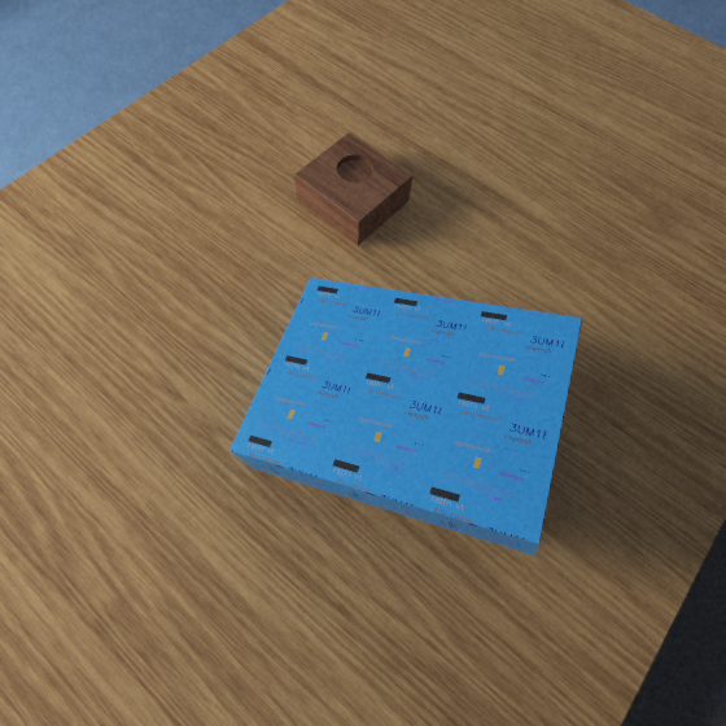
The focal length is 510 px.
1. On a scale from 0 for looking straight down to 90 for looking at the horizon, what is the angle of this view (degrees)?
24°.
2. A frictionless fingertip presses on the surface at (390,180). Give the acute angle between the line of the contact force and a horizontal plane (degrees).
90°.
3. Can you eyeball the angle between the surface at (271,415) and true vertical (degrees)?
74°.
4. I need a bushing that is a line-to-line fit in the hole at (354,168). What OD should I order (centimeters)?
3.6cm.
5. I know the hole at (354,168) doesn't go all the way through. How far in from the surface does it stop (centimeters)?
0.7cm.
